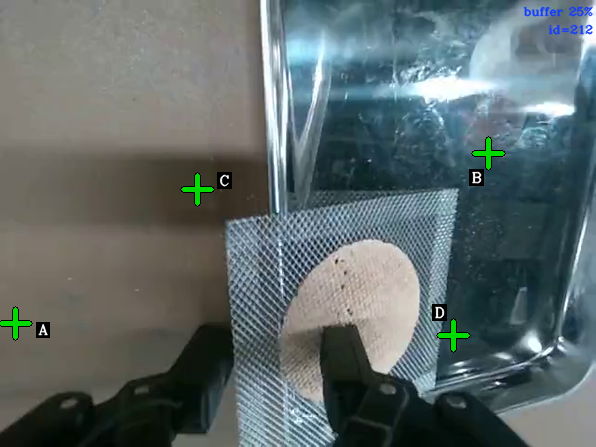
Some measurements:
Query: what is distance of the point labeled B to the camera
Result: 18.7cm
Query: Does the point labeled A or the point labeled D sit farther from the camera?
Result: the point labeled D
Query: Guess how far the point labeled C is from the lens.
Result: 15.0cm
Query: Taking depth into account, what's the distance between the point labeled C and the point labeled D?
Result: 16.8cm
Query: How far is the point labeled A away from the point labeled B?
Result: 23.1cm
